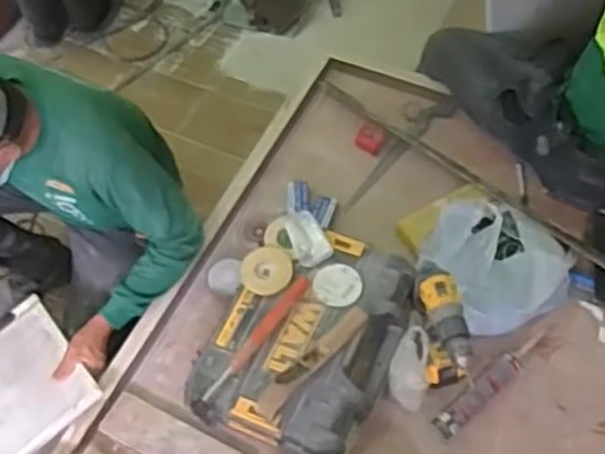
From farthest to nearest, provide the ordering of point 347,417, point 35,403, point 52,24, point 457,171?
point 52,24 → point 457,171 → point 35,403 → point 347,417

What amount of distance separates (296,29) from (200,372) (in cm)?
151.8

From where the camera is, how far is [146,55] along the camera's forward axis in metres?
2.68

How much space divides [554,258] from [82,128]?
0.95 meters

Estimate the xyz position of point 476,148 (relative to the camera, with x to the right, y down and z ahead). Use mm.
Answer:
(404, -182, 1868)

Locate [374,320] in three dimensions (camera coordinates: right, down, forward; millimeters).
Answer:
(142, 184, 1603)

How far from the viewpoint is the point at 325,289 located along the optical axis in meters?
1.59

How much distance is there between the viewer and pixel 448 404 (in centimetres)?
156.5

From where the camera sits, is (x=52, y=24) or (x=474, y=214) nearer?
(x=474, y=214)

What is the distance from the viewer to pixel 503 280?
1.58 m

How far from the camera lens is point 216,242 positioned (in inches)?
70.81

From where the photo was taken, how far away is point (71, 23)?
2.75 m

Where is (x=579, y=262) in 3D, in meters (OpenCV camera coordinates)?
(0.570, 0.073, 1.656)

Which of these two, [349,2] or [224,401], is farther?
[349,2]

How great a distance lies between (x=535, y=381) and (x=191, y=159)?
1237mm

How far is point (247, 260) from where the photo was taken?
1613mm

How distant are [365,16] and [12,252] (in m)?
1.45

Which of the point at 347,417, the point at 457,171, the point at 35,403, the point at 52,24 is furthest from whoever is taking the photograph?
the point at 52,24

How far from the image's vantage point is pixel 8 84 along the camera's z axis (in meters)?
1.45

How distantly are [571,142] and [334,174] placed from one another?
552 mm

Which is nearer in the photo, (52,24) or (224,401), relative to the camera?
(224,401)

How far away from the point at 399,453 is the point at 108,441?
1.855ft

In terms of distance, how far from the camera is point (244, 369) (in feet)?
4.94
